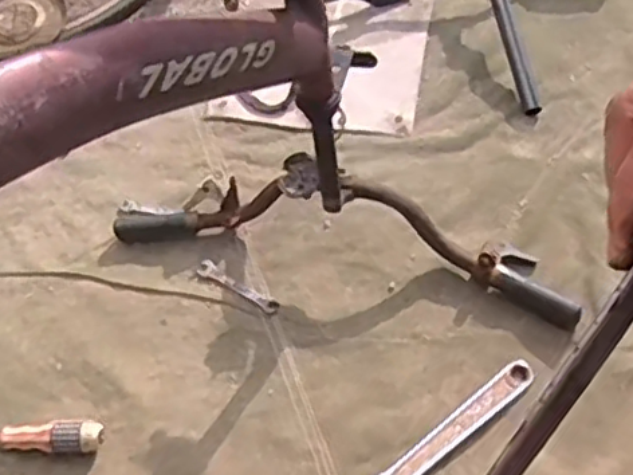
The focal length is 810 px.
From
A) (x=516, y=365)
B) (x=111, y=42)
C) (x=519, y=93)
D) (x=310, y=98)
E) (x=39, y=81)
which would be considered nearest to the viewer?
(x=39, y=81)

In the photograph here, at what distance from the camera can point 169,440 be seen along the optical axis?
2.829 feet

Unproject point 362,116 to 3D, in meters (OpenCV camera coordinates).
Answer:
(0.065, -0.170, 1.133)

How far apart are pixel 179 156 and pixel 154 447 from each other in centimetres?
41.5

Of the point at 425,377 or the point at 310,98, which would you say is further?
the point at 425,377

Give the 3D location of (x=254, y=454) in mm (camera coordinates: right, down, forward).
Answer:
(-65, 226, 841)

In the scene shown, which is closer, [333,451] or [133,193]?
[333,451]

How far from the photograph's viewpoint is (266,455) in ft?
2.752

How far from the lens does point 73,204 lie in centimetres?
106.4

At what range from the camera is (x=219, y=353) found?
0.919m

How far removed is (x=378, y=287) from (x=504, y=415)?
0.678ft

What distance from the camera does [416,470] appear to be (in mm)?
820

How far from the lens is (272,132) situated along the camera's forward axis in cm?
112.1

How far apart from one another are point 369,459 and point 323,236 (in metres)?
0.296

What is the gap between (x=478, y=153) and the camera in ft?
3.501

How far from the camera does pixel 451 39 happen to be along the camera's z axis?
119.2 cm

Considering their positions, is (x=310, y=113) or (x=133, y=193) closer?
(x=310, y=113)

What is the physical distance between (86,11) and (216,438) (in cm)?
79.4

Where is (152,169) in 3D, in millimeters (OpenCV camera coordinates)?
(-223, -92, 1094)

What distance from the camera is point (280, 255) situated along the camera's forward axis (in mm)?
999

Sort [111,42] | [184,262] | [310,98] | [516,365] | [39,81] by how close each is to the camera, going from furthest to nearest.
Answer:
[184,262]
[516,365]
[310,98]
[111,42]
[39,81]

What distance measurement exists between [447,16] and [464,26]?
0.125 feet

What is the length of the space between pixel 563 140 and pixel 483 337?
29.9 cm
